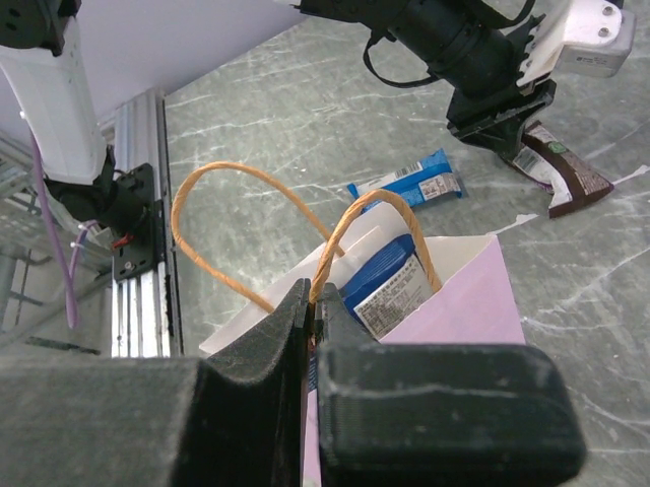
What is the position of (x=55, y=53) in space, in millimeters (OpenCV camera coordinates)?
(-241, -163, 343)

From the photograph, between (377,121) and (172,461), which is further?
(377,121)

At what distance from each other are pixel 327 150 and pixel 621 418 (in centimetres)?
42.1

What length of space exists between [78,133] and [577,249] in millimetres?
521

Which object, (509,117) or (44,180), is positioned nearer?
(509,117)

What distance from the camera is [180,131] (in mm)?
674

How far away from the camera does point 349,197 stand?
0.50 m

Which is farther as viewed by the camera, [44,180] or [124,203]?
[124,203]

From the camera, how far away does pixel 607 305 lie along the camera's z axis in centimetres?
35.2

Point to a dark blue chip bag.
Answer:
(391, 279)

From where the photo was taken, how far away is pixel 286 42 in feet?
2.22

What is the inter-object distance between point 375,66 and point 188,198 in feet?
1.11

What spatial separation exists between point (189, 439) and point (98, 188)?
548mm

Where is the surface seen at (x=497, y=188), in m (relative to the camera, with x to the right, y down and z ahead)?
(0.180, -0.057, 0.435)

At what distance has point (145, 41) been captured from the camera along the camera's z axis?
0.68 meters

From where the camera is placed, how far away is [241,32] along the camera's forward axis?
0.71 meters

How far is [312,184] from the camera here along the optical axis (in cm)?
52.5

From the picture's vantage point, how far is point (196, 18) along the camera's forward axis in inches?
26.47
